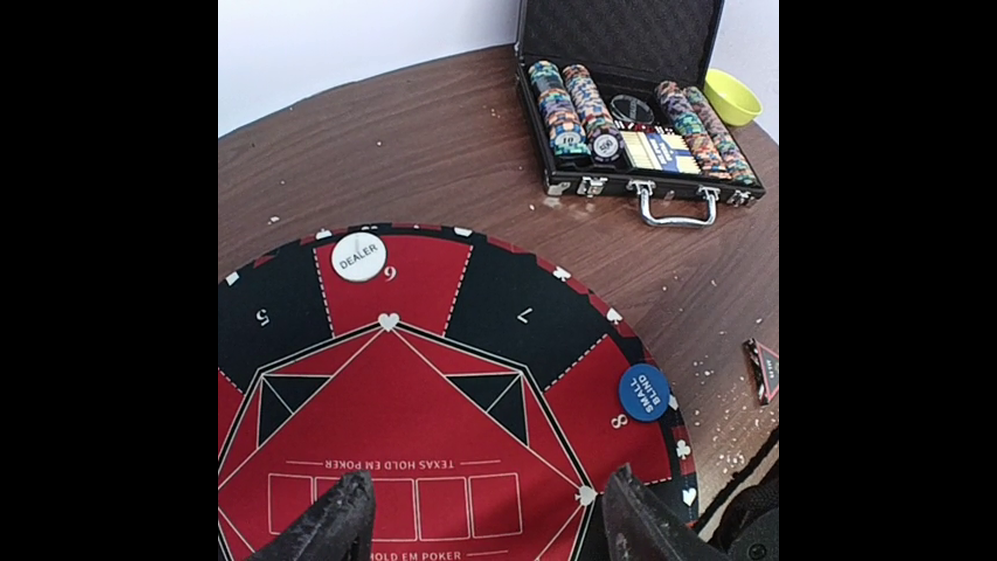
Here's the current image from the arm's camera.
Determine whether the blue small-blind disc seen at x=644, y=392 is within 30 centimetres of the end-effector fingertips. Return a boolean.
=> true
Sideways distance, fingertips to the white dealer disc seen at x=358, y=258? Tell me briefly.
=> For the white dealer disc seen at x=358, y=258: 11.3 centimetres left.
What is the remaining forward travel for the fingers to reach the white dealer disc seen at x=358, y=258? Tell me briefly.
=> Still 24.0 centimetres.
